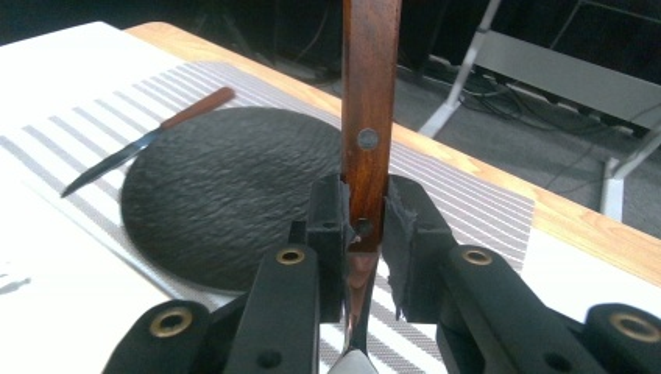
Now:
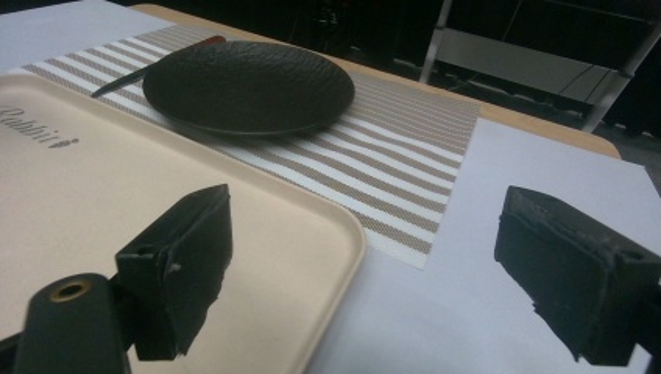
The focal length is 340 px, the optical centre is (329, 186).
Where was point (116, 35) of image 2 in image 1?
[111, 82]
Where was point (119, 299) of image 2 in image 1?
on the gripper
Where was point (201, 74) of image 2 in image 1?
[199, 159]
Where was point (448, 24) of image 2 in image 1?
[492, 26]
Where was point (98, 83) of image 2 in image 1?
[78, 167]
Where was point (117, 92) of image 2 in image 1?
[96, 183]
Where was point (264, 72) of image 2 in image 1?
[274, 154]
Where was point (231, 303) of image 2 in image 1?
out of view
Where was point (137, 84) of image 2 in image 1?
[122, 171]
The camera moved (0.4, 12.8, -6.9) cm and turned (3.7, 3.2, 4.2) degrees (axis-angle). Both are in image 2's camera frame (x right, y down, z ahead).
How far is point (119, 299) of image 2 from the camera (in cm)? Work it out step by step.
Match in image 1: it moves with the camera, so can't triangulate
Depth by eye ≈ 6.4 cm
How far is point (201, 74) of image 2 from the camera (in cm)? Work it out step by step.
Match in image 1: (199, 159)
Lens distortion: small
Corrected for the turn = (199, 159) rotated by (-3.7, -3.2, -4.2) degrees = (176, 191)
Parallax in y = 191 − 74 = 117 px
Pixels from centre = 191 − 186 = 5 px
Depth = (focal length × move down − pixels from centre × move ahead) / parallax = (340 × 12.8 − 5 × (-6.9)) / 117 = (4352 − (-34.5)) / 117 = 4386.5 / 117 = 37.5 cm
